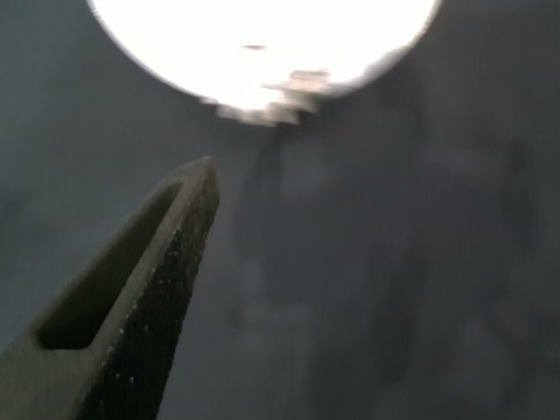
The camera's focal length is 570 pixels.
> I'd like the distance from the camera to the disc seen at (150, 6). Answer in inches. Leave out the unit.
9.2
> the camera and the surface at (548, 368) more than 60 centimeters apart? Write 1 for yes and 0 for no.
0
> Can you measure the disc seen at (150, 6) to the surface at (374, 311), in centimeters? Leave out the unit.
15.7
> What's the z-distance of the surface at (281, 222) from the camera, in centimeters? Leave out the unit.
25.1
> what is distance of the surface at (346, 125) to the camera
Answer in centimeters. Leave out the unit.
23.7
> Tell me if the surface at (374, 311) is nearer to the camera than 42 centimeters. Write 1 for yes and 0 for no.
1
